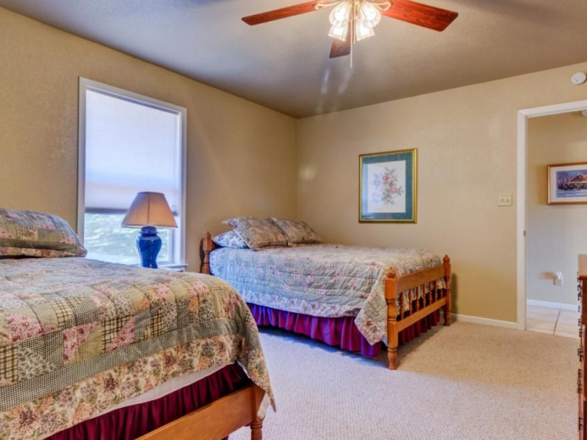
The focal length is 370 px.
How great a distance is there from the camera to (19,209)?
2.42 m

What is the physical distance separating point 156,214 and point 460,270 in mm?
2865

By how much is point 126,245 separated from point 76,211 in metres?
0.48

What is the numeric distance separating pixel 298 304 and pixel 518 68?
2749 mm

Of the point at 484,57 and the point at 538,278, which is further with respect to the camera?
the point at 538,278

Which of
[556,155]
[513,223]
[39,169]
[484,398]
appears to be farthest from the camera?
[556,155]

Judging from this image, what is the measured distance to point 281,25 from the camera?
249cm

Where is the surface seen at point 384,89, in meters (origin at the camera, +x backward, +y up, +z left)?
(-3.67, 1.31, -0.91)

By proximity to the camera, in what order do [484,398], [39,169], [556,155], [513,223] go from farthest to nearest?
[556,155] > [513,223] > [39,169] > [484,398]

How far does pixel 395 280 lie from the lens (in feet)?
8.16

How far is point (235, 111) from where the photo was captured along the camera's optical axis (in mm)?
3975

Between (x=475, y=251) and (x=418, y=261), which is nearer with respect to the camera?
(x=418, y=261)

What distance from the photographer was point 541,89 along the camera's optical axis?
10.6ft

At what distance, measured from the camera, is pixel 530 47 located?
2.75 m

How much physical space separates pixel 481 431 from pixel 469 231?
7.37ft

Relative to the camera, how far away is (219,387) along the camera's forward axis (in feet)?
4.49

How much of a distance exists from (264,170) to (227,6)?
2.20 m

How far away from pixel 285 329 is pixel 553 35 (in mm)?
3017

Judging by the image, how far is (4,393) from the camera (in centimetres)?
84

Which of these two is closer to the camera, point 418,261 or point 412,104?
point 418,261

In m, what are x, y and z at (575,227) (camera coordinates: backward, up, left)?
(-4.14, -0.08, -3.19)

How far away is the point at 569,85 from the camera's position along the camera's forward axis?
3087mm

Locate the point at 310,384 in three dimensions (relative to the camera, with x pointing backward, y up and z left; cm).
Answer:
(-220, -98, -10)
